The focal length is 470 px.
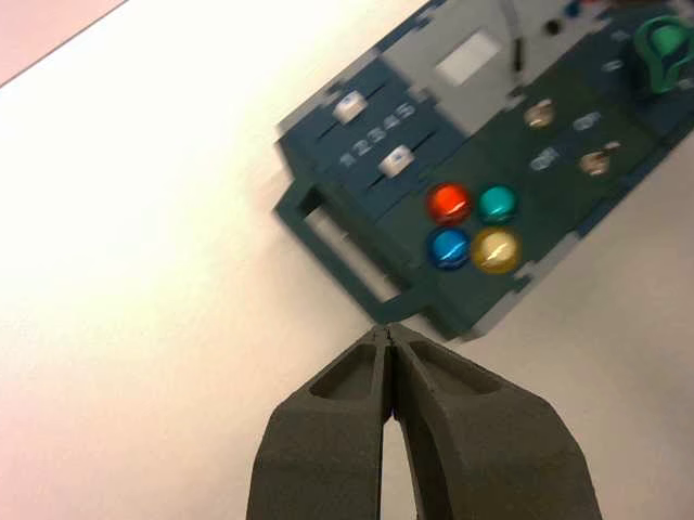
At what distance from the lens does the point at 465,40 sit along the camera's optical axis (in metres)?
0.373

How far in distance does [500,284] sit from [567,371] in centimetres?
12.6

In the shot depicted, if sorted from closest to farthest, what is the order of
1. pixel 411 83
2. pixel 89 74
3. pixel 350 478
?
1. pixel 350 478
2. pixel 411 83
3. pixel 89 74

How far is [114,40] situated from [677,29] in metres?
0.504

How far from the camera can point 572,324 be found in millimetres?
396

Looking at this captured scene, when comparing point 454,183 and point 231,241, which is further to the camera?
point 231,241

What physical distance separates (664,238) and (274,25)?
0.423 m

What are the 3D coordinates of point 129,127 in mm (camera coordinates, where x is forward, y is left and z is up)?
(457, 210, 128)

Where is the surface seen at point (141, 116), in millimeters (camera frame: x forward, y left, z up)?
(459, 199, 140)

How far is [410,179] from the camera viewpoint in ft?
1.140

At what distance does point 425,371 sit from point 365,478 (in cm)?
3.5

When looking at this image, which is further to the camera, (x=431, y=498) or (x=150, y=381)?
(x=150, y=381)

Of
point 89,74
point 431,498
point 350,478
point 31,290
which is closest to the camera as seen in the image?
point 350,478

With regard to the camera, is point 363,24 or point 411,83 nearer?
point 411,83

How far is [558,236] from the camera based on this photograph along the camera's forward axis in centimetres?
33.1

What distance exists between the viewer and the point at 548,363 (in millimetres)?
390

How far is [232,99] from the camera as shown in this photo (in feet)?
1.506

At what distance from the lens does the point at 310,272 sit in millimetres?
416

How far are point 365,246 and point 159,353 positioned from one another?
20.4 cm

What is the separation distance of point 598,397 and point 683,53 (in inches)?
10.70

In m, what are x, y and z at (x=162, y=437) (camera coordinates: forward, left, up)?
(0.392, 0.154, -0.148)

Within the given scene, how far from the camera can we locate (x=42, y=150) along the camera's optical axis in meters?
0.457

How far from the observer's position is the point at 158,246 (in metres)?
0.428
